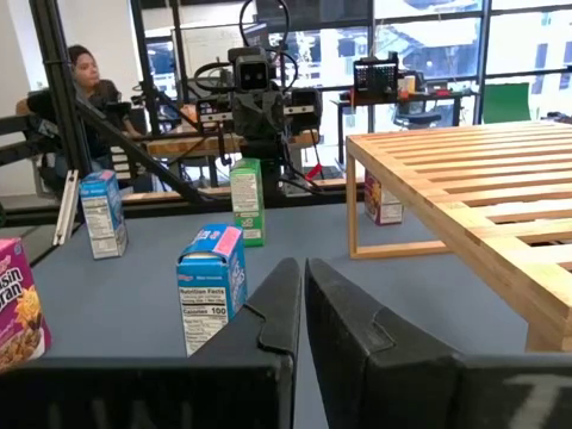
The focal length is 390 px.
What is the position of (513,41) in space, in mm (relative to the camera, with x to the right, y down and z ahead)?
(2389, -1828, 4114)

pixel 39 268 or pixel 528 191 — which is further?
pixel 39 268

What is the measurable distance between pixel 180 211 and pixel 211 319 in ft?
1.645

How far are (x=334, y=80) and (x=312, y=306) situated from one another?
4.386 m

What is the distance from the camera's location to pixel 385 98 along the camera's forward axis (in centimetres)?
404.1

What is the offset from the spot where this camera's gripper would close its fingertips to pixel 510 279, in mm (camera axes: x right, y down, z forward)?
(75, 6, 32)

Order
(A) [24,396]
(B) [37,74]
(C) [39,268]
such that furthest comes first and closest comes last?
(B) [37,74] > (C) [39,268] > (A) [24,396]

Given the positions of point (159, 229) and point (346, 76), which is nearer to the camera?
point (159, 229)

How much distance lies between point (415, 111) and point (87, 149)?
4.345 meters

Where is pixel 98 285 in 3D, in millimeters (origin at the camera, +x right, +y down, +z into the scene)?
(-250, 94, 499)

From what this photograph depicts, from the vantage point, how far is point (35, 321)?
0.357m

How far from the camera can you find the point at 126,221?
2.419ft

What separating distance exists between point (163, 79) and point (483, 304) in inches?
143.56

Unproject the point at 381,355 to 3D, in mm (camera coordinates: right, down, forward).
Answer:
(14, 21, 58)

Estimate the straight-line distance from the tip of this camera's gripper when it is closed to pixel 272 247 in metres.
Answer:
0.475

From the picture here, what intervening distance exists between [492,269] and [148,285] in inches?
17.06

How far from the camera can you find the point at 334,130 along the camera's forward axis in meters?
4.399

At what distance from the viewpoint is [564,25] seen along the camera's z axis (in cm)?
401.5

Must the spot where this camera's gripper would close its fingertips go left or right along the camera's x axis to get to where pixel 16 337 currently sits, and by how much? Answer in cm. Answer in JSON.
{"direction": "left", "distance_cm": 24.8}

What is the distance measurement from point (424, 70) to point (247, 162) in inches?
166.64

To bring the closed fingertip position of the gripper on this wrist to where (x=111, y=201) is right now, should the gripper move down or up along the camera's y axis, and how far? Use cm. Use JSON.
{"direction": "up", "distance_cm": 3.6}

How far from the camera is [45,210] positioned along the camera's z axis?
783mm

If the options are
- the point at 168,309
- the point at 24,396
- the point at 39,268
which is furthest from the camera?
the point at 39,268

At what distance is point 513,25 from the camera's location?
4.070 metres

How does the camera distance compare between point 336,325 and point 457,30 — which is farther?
point 457,30

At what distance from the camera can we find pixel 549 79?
4.172 metres

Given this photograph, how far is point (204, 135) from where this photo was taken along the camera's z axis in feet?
5.903
